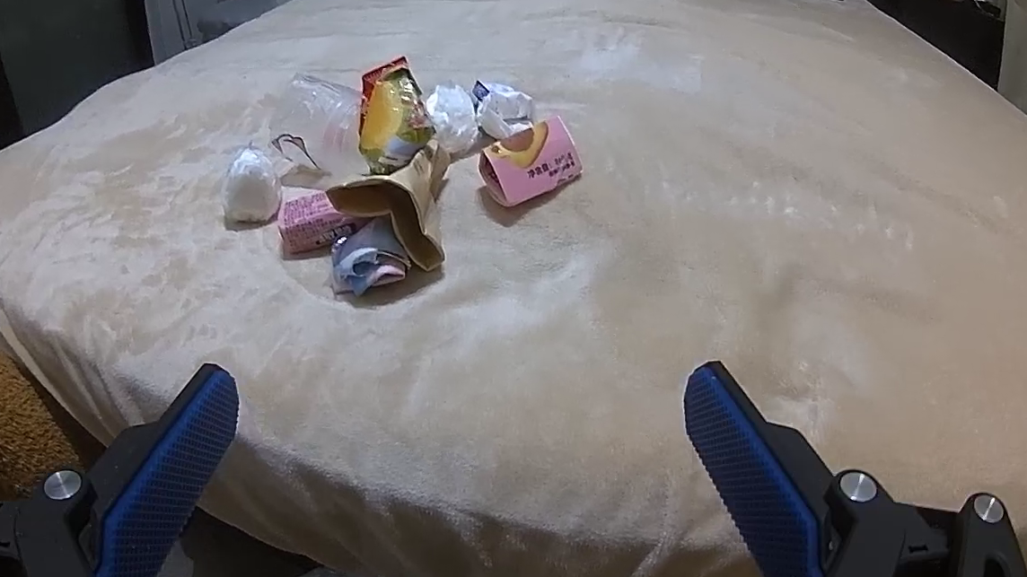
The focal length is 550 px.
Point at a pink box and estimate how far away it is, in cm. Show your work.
Position in the image: (519, 169)
Edges: (515, 134), (543, 194)
Span in the image = √((543 - 515)² + (194 - 134)²) = 66 px
Actual span ≈ 4.2 cm
Depth = focal length · actual span / span in the image = 550 · 4.2 / 66 = 35.0 cm
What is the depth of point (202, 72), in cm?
64.7
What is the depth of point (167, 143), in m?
0.50
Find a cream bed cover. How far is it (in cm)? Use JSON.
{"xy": [803, 201], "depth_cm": 35.1}
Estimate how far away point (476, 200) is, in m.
0.36
